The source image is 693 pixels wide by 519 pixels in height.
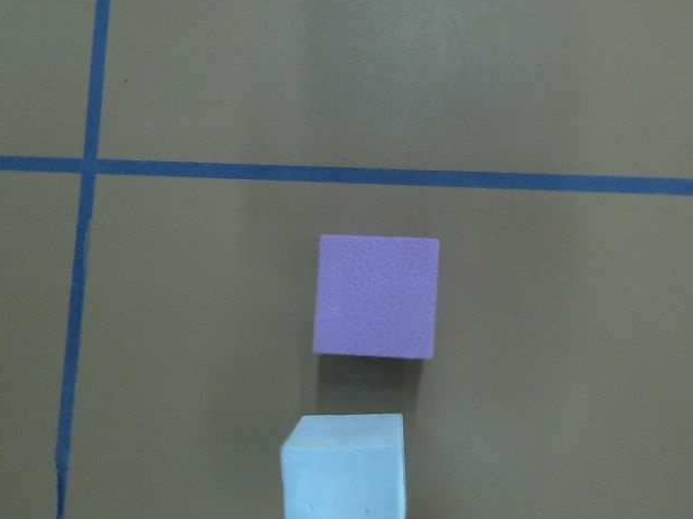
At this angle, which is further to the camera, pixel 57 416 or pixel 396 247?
pixel 57 416

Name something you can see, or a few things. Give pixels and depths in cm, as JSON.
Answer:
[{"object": "blue block", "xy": [344, 467], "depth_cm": 25.5}, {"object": "purple block", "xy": [378, 294], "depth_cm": 25.7}]

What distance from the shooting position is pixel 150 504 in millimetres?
327

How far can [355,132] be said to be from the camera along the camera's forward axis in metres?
0.321

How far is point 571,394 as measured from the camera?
0.307 meters

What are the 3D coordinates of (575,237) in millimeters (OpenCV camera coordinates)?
(138, -13, 309)

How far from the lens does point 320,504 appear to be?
25.6 cm

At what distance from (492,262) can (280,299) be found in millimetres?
133

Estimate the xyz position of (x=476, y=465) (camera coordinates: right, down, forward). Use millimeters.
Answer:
(79, 125, 311)

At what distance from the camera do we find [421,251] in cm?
25.6

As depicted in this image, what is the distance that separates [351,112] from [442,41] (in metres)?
0.071

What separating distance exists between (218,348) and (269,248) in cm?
7.1

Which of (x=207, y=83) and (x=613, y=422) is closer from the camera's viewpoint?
(x=613, y=422)

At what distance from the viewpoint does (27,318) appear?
1.107ft

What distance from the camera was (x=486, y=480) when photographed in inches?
12.21

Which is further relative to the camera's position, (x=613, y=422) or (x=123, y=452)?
(x=123, y=452)

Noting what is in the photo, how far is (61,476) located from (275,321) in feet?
0.571

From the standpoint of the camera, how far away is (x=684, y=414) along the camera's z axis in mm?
301
